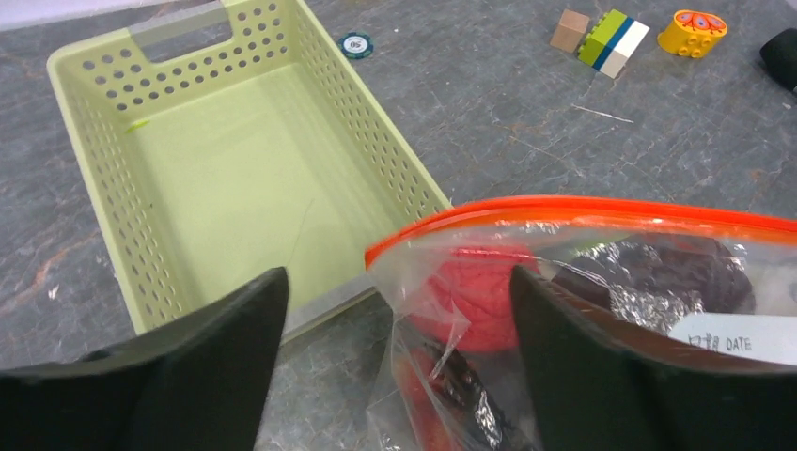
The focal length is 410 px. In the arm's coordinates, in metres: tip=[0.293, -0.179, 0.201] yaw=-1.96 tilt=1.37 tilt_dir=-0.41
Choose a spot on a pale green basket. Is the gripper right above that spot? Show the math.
Pale green basket: at (253, 169)
Where the gripper would land: (387, 362)
Error right in the image ≈ -0.127 m
Error up in the image ≈ 0.172 m
Image right, in the arm's axes = (cos(yaw), sin(yaw)) = (cos(-1.96), sin(-1.96)) = (-0.379, -0.925)
Image up, in the arm's axes = (-sin(yaw), cos(yaw)) = (0.925, -0.379)
Move = error right × image right + error up × image up = -0.127 × (-0.379, -0.925) + 0.172 × (0.925, -0.379) = (0.207, 0.052) m
Goal = tip + move = (0.293, -0.179) + (0.207, 0.052) = (0.500, -0.127) m
Distance to move = √(0.207² + 0.052²) = 0.213 m
Lined up (within 0.02 m)? 0.213 ≥ 0.02, so no
